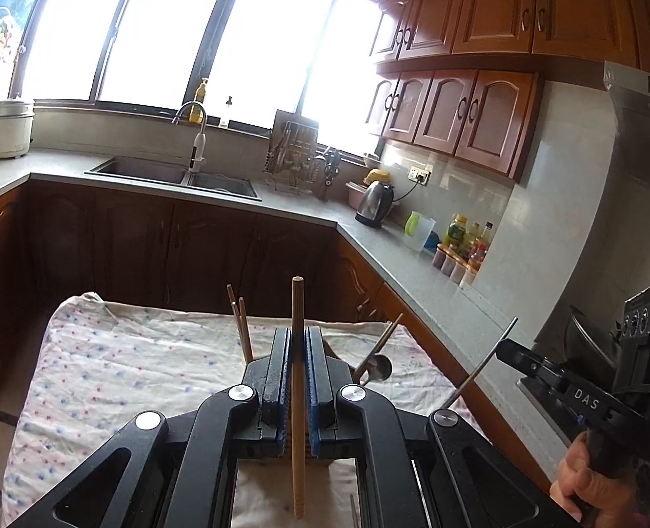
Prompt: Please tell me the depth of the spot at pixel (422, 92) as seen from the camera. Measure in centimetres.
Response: roughly 127.9 cm

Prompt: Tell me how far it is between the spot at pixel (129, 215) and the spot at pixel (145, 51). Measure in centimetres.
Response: roughly 115.3 cm

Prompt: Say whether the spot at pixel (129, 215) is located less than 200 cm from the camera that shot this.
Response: yep

